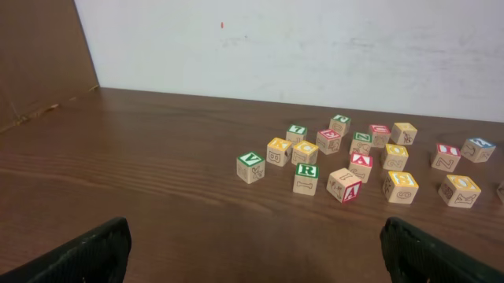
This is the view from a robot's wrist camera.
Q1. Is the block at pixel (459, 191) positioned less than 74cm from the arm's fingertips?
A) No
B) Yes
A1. B

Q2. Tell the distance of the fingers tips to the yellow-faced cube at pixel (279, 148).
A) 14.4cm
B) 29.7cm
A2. B

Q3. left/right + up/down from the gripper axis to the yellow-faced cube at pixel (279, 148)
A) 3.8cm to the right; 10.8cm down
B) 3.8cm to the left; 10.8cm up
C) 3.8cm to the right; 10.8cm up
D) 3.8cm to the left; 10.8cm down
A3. A

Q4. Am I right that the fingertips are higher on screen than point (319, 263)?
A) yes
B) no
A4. A

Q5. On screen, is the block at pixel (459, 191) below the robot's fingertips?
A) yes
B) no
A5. B

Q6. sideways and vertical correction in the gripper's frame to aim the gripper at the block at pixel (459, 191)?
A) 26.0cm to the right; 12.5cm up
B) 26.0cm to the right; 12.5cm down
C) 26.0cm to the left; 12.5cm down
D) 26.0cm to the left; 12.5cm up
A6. B

